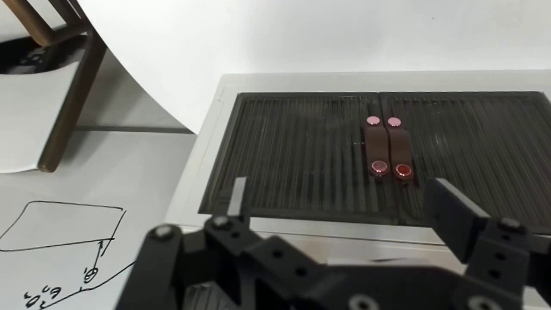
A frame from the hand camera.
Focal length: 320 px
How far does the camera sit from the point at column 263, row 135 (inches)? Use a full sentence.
The distance from the camera to the point at column 263, row 135 is 15.4 in.

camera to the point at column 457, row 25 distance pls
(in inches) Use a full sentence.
The distance from the camera to the point at column 457, row 25 is 15.2 in.

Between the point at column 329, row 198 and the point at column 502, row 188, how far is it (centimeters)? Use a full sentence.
A string stretched from the point at column 502, row 188 to the point at column 329, row 198 would measure 16.6 cm.

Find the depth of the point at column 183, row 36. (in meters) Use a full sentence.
Seen from the camera, the point at column 183, row 36 lies at a depth of 0.457 m.

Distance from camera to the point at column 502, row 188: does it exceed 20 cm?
yes

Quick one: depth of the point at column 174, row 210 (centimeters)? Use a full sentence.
The depth of the point at column 174, row 210 is 32.9 cm.

